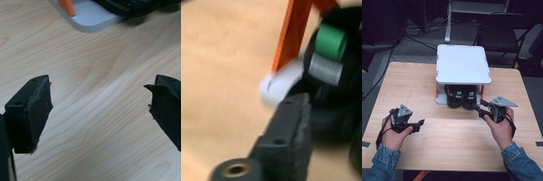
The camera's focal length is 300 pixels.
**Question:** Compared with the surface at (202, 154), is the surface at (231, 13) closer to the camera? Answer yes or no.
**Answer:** No.

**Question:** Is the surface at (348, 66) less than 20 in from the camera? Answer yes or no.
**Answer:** Yes.

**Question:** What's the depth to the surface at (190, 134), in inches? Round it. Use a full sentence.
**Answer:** From the lens, the surface at (190, 134) is about 12 in away.

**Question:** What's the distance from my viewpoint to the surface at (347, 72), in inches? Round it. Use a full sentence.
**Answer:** The estimated depth of the surface at (347, 72) from the camera is 9 in.

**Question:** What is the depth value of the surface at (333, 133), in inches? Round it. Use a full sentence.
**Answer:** The camera's distance to the surface at (333, 133) comes out to 9 in.

